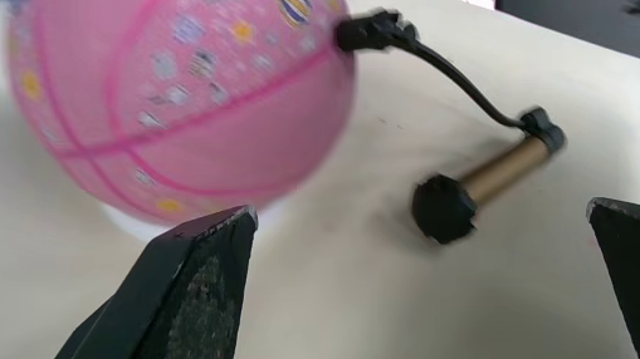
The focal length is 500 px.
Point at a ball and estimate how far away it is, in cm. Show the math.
Position in the image: (182, 78)
Opposite edges: (13, 86), (336, 22)
Size in the image = sqrt((336 - 13)^2 + (86 - 22)^2) = 329 px
Real size ≈ 13.6 cm
Distance = focal length * real size / size in the image = 500 * 13.6 / 329 = 20.7 cm
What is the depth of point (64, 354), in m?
0.057
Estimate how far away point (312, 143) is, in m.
0.250
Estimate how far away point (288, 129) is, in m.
0.233
